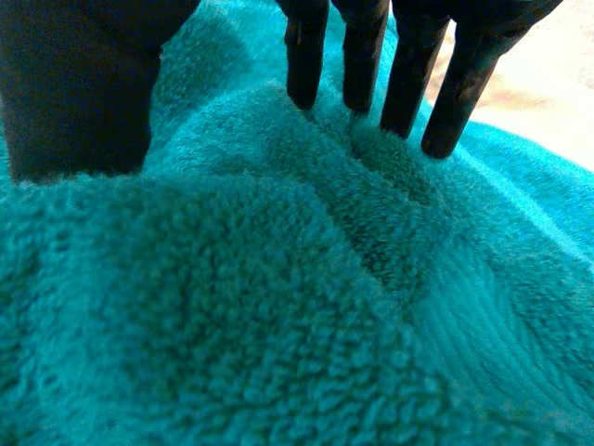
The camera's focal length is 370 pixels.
Operator: How far away does the spot at pixel (554, 75) sit from the point where this was shot, in centimetres?
Robot: 56.1 cm.
Operator: How far away does the spot at pixel (593, 143) sit from the point where this was shot, in centimetres?
Robot: 35.7 cm.
Operator: How far away does the spot at pixel (562, 137) sit from the point where this was shot, in centimetres?
Robot: 35.2 cm.
Operator: How far away does the spot at pixel (568, 26) sit from the point where this was shot, in centimetres?
Robot: 53.5 cm.
Operator: Work out how far the spot at pixel (568, 26) is from the spot at pixel (554, 75). Use centimetres.
Robot: 6.7 cm.
Operator: Kindly provide the distance between the spot at pixel (562, 137) and the spot at pixel (593, 143). Use centimetres.
Robot: 3.5 cm.
